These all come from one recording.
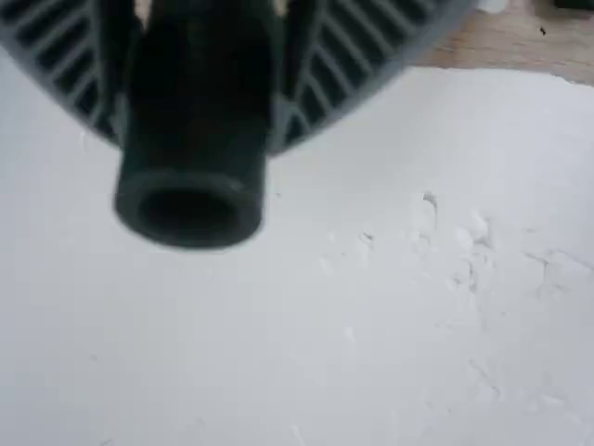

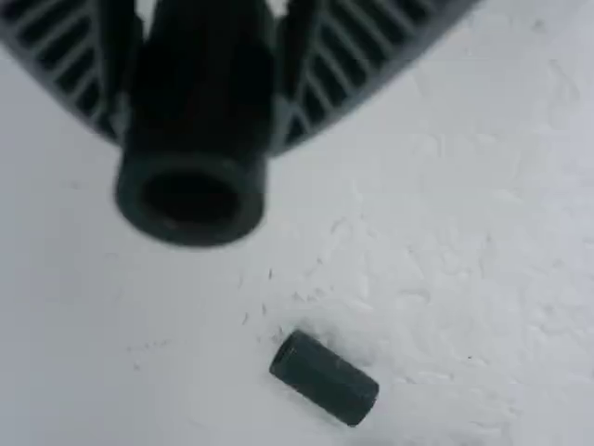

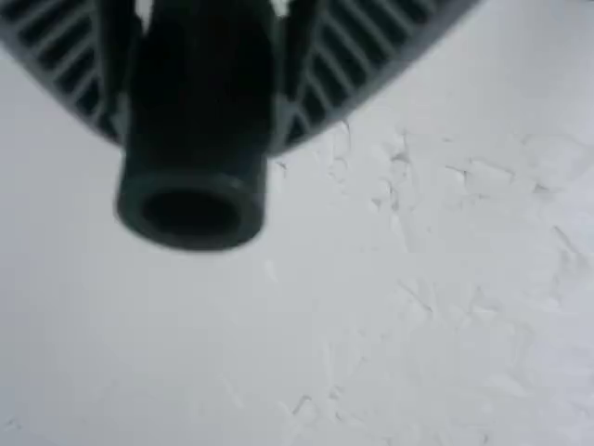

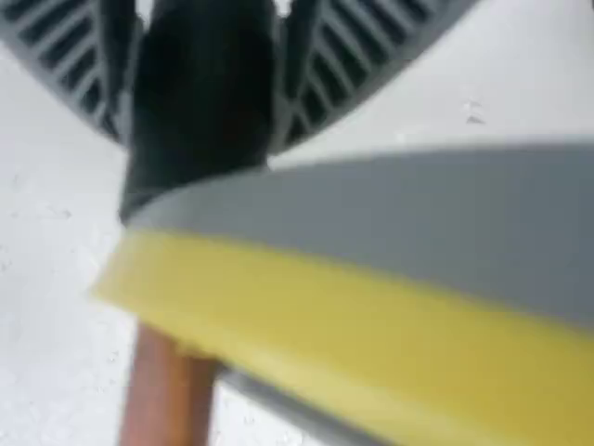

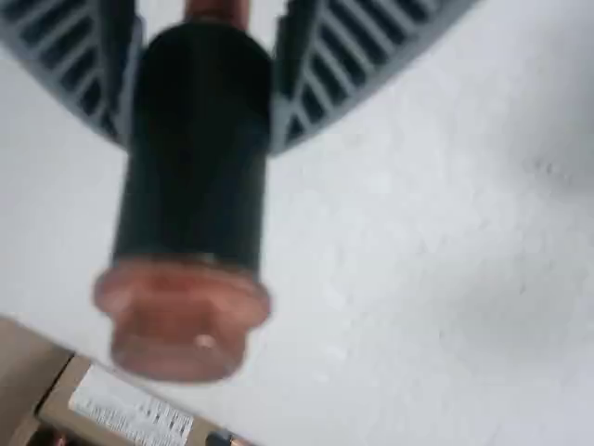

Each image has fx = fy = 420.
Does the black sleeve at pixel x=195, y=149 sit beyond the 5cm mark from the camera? Yes.
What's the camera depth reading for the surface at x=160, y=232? 9.1cm.
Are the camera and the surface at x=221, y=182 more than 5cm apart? Yes.
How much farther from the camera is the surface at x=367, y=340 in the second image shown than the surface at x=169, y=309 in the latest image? 16.3cm.
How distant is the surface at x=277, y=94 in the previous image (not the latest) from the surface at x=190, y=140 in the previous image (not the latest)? 2.2cm.
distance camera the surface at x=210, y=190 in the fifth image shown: 9.7cm.
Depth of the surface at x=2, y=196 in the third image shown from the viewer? 22.9cm.
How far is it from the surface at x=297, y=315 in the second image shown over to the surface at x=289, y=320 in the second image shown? 0.6cm.
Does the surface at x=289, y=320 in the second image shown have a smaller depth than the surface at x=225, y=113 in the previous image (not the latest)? No.
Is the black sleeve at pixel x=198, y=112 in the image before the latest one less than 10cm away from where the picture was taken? Yes.
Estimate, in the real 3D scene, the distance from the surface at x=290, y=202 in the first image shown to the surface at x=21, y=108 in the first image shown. 16.1cm.
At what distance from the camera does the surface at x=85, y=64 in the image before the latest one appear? 7.8cm.
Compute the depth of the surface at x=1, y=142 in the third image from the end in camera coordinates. 22.8cm.
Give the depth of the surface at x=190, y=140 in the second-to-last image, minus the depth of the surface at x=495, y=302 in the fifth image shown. -21.3cm.
